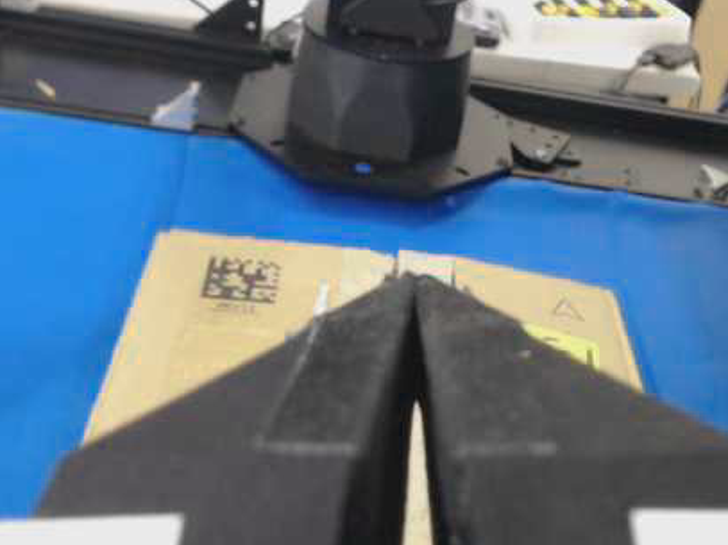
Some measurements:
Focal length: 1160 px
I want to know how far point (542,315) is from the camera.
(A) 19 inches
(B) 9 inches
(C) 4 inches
A
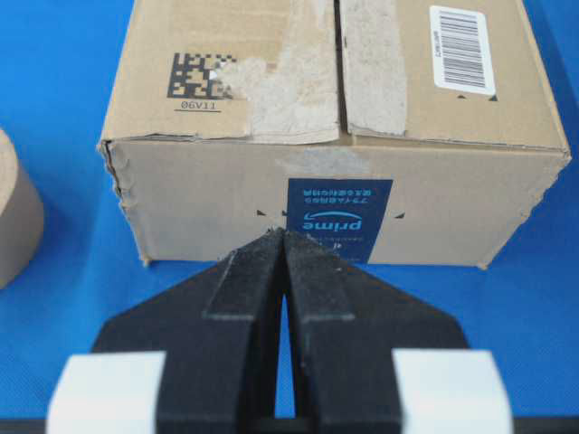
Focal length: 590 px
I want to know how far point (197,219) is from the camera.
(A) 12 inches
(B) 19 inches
A
